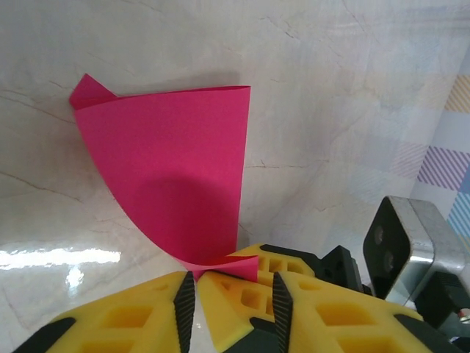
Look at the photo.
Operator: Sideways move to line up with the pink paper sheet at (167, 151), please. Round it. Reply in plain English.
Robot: The side offset from the fingertips to the pink paper sheet at (167, 151) works out to 1in left.
